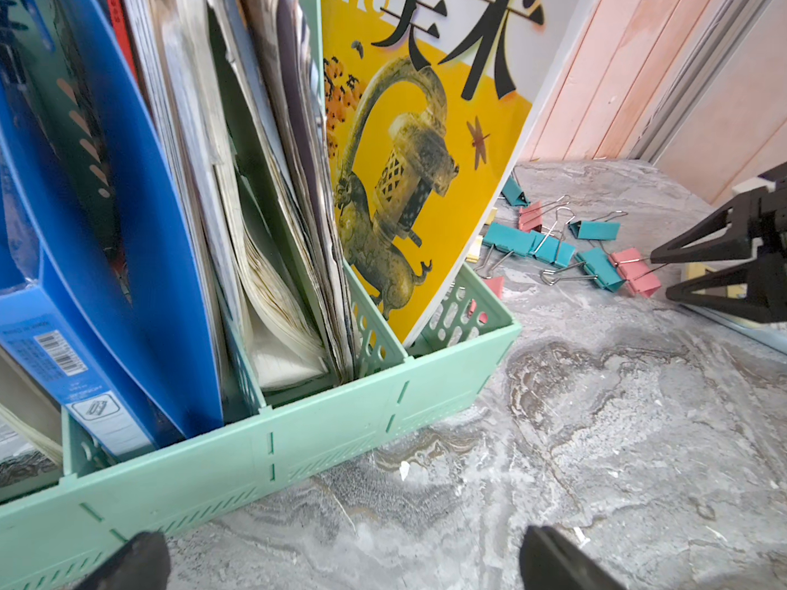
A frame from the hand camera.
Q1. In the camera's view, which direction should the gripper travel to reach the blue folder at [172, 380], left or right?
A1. left

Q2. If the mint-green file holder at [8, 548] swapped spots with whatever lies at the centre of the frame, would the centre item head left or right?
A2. left

